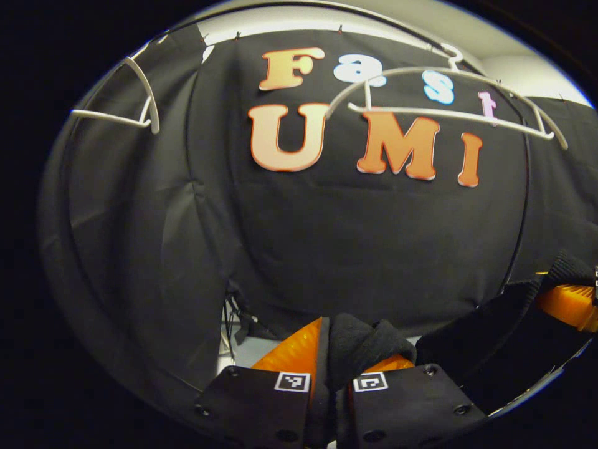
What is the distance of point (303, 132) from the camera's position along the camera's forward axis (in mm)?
713

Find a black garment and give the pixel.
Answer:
(364, 346)

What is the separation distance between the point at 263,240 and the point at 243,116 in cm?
62.4

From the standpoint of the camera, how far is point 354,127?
0.669 m

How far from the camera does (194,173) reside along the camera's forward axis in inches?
29.25

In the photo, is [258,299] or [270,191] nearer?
[270,191]

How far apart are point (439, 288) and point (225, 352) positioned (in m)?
1.201

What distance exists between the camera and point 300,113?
67.5 cm

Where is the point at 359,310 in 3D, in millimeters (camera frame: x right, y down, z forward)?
(303, 513, 921)

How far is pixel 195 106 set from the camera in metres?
0.651

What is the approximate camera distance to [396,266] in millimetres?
805

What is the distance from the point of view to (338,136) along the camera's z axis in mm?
694

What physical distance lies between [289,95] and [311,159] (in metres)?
0.330

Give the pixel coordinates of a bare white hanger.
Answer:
[451, 106]

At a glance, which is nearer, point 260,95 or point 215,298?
point 260,95

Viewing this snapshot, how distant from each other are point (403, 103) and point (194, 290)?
126.1 centimetres

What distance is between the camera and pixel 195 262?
2.491ft

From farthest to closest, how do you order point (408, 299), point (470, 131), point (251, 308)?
point (251, 308) → point (408, 299) → point (470, 131)

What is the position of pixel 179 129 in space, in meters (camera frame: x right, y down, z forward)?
(-0.525, -0.444, 0.639)
